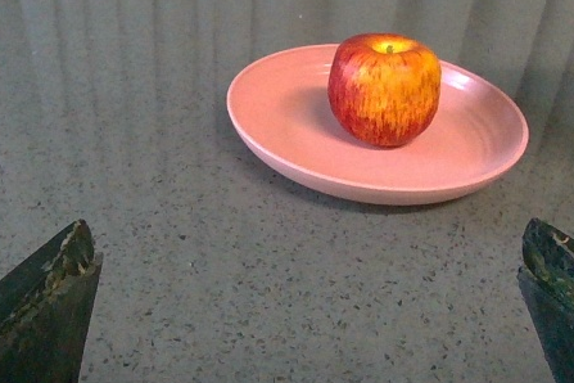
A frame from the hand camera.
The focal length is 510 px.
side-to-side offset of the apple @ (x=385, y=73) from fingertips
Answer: Around 7.0 cm to the right.
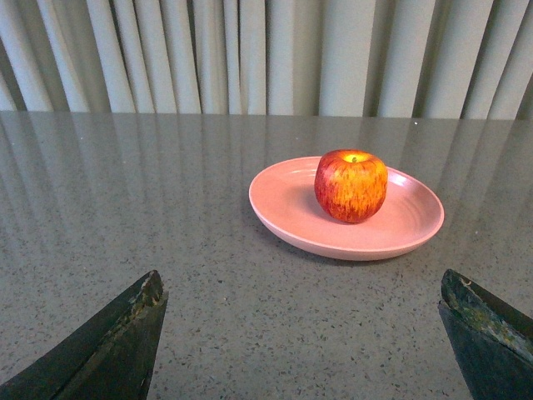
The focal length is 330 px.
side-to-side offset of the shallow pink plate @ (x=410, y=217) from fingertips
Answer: Around 13.9 cm to the right.
